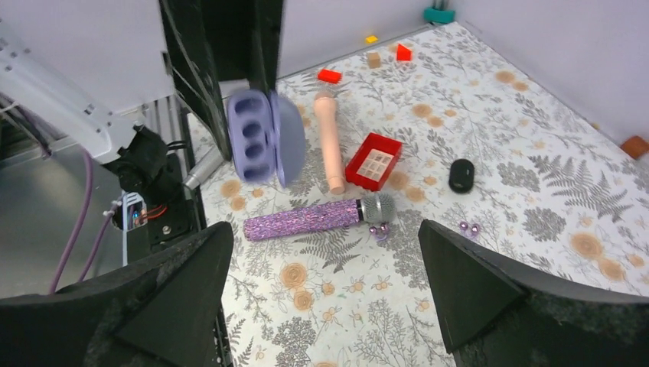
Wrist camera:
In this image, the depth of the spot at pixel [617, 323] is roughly 4.8 cm.
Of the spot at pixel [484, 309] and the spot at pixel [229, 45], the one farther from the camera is the spot at pixel [229, 45].
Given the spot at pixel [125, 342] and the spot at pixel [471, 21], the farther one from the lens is the spot at pixel [471, 21].
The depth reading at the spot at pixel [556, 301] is 6.1 cm.
